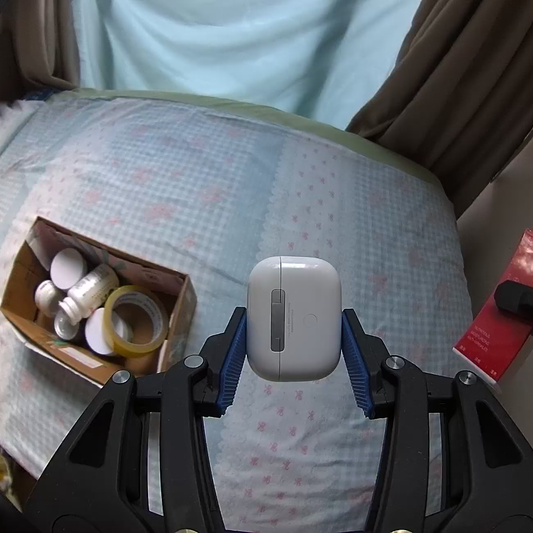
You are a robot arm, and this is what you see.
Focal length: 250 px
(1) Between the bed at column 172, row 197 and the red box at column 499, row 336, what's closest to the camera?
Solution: red box
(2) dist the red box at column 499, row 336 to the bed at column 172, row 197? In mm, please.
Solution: 510
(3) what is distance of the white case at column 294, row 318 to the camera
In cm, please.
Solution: 10.0
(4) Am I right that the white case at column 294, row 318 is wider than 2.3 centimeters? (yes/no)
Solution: yes
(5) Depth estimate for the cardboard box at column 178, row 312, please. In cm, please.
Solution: 27.1
